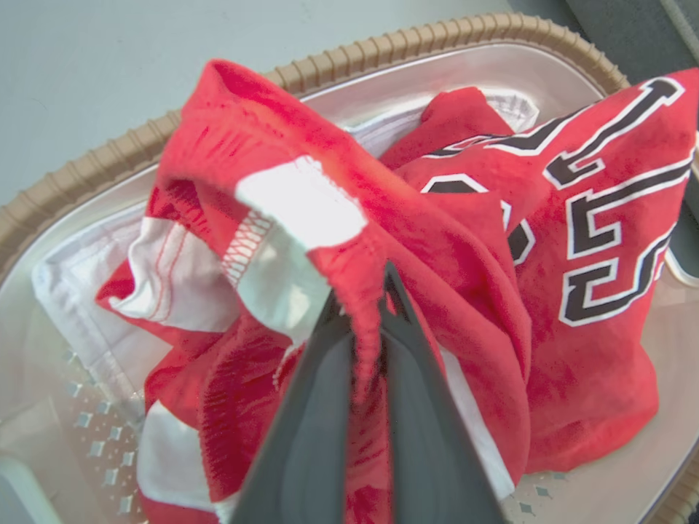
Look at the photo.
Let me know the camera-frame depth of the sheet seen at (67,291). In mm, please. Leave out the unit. 117
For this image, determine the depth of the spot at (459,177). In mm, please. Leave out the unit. 141
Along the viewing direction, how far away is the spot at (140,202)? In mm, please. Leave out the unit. 121
